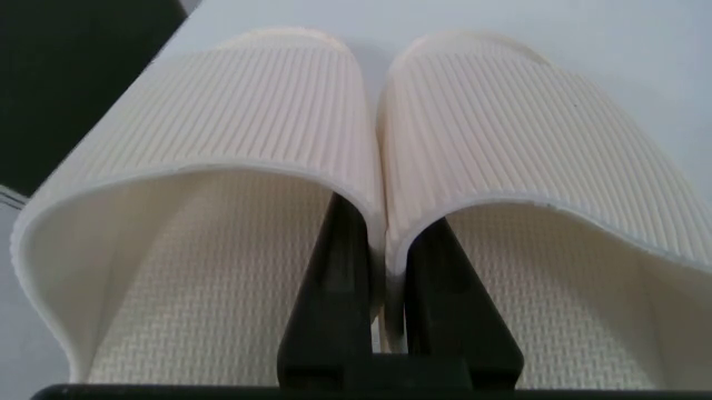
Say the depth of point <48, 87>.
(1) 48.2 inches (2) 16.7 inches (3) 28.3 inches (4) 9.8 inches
2
